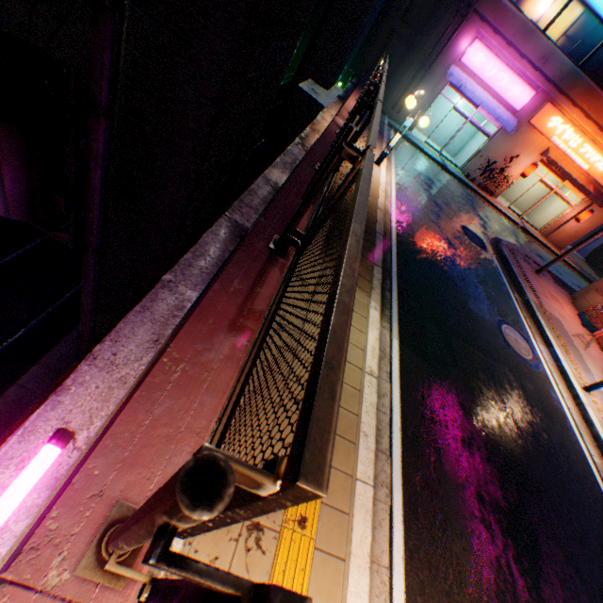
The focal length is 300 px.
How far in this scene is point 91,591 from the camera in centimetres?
118

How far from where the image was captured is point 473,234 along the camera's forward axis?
12812 mm

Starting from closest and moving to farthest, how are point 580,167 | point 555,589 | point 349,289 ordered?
point 349,289, point 555,589, point 580,167

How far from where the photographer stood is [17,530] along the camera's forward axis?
1.67m

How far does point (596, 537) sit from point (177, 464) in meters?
7.07

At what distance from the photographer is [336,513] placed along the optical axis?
2.84 metres

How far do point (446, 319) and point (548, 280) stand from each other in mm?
10906

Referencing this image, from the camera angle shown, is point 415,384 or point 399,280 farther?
point 399,280

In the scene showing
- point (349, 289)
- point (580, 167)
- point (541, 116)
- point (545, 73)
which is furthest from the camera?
point (580, 167)

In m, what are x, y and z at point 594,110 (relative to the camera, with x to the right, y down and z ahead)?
(16.10, -10.50, 16.59)

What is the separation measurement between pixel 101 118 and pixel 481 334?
8069mm

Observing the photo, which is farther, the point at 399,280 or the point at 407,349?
the point at 399,280

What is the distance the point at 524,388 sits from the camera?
6.74 metres

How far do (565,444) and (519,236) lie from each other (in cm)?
1600

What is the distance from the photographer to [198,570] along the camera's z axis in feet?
1.58

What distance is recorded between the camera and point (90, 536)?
1.27 m

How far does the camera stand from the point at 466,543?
3617 millimetres

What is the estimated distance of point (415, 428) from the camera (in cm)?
432

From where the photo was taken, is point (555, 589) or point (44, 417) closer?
point (44, 417)

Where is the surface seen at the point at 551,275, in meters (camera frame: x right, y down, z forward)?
(12.34, -1.28, 14.87)

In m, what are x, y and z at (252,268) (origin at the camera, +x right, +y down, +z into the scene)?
(-0.44, -0.30, 2.75)

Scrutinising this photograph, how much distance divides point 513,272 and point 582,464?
24.5ft

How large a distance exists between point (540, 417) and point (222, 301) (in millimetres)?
7300
